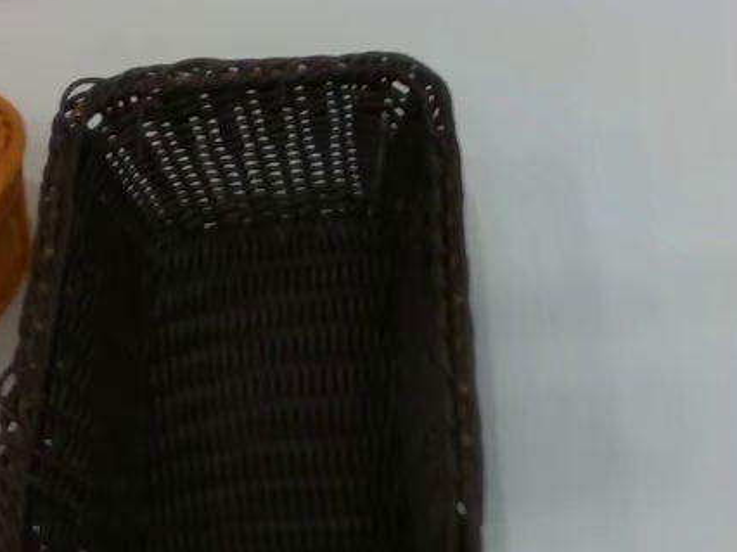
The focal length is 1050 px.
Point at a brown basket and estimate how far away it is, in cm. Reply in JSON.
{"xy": [241, 455], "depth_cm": 53.5}
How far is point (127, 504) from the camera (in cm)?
51.8
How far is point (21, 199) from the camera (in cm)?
57.3
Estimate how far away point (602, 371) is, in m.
0.54
